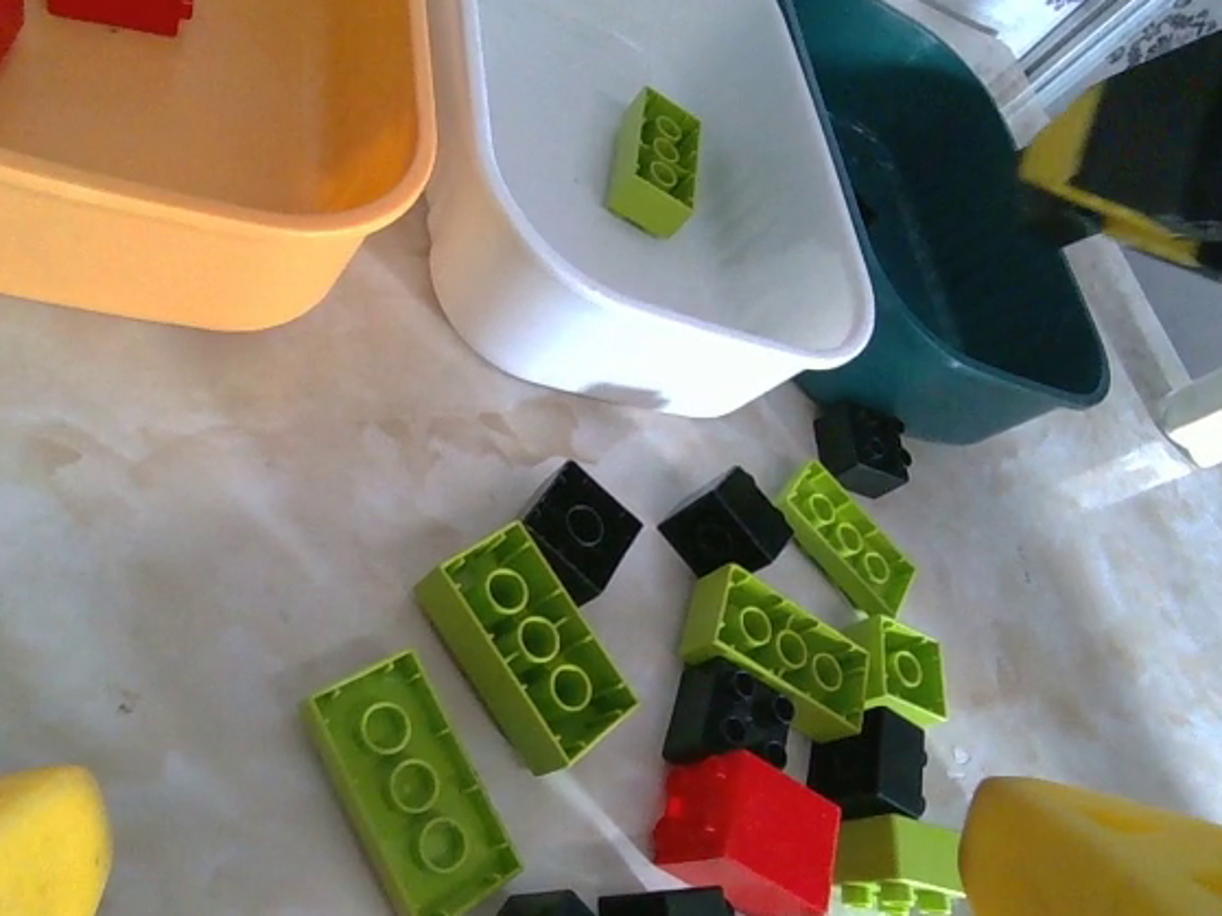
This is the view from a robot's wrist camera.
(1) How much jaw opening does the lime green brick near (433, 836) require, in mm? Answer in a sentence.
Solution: To grasp the lime green brick near (433, 836), the gripper must open about 33 mm.
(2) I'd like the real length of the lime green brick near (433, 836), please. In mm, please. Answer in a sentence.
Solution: In the real world, the longest dimension of the lime green brick near (433, 836) is about 64 mm.
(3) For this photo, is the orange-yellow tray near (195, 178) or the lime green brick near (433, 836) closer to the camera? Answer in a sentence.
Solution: Looking at the orange-yellow tray near (195, 178) and the lime green brick near (433, 836), the camera sits closer to the lime green brick.
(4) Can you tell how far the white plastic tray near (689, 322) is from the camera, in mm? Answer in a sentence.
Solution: The white plastic tray near (689, 322) lies at roughly 257 mm from the camera.
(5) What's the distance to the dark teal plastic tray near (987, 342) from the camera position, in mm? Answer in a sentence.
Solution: Looking through the camera, the dark teal plastic tray near (987, 342) is about 445 mm away.
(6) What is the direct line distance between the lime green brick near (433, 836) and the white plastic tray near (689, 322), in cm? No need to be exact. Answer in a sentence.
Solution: Taking depth into account, the lime green brick near (433, 836) and the white plastic tray near (689, 322) are 16 cm apart.
